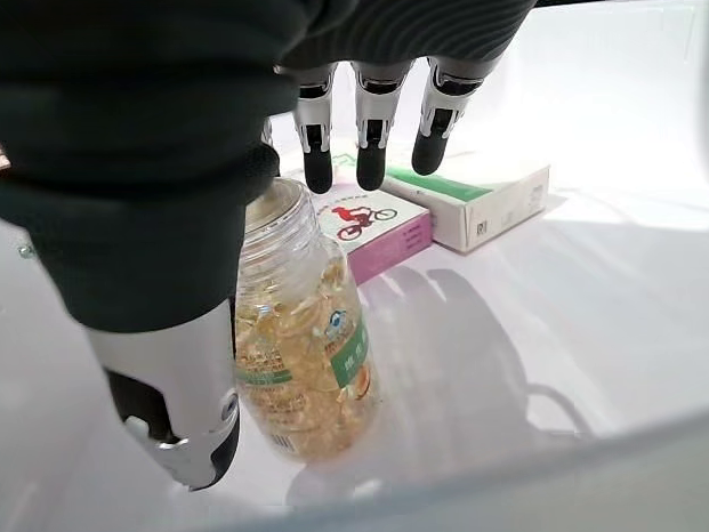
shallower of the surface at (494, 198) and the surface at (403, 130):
The surface at (494, 198).
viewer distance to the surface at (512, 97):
38.8 centimeters.
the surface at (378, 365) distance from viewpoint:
15.2 centimeters.
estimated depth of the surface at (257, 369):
10.2 centimeters.
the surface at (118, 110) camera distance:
4.1 centimeters.
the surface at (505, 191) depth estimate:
20.8 centimeters.
